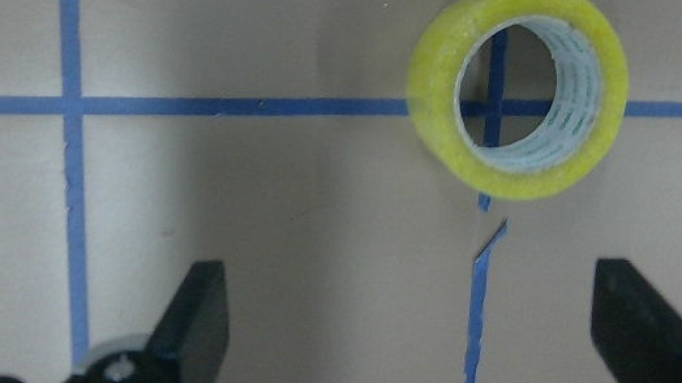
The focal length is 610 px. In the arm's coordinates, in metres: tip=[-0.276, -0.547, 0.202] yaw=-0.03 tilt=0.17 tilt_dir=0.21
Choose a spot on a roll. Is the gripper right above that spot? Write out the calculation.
Roll: at (531, 168)
Spot straight below the gripper: (335, 139)
Error right in the image ≈ 0.100 m
Error up in the image ≈ -0.012 m
Image right, in the arm's axes = (cos(yaw), sin(yaw)) = (cos(-0.03), sin(-0.03)) = (1.000, -0.030)
Image up, in the arm's axes = (-sin(yaw), cos(yaw)) = (0.030, 1.000)
Move = error right × image right + error up × image up = 0.100 × (1.000, -0.030) + (-0.012) × (0.030, 1.000) = (0.100, -0.015) m
Target = tip + move = (-0.276, -0.547) + (0.100, -0.015) = (-0.176, -0.562) m
Length of the move = √(0.100² + (-0.015)²) = 0.101 m
Lined up (within 0.02 m)? 0.101 ≥ 0.02, so no
